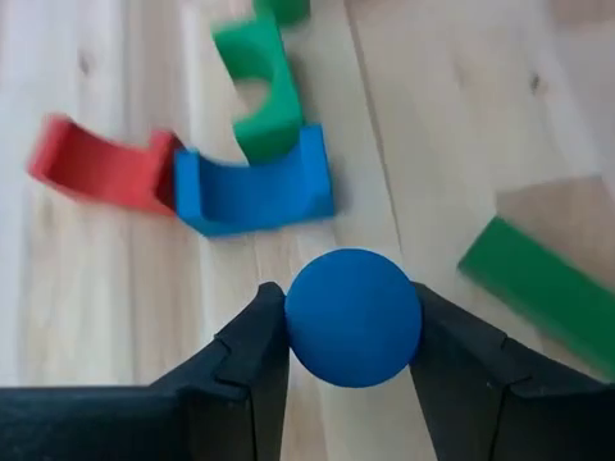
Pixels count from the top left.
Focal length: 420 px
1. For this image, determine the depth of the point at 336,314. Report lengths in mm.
90mm
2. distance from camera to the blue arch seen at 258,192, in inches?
7.1in
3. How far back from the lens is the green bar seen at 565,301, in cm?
14.8cm
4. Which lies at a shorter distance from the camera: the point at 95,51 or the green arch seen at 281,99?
The green arch seen at 281,99
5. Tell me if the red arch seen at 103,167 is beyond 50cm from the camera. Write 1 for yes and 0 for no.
0
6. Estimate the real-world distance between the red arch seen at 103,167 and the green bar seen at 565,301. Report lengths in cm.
20.1cm
